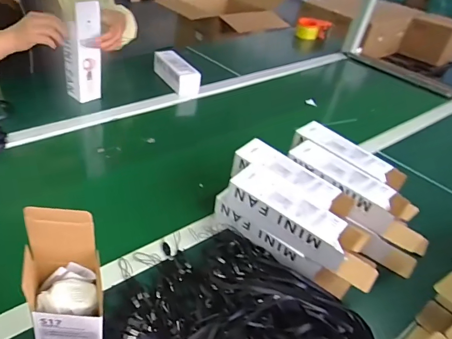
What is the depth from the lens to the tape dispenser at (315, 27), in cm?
164.1
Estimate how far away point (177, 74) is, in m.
1.09
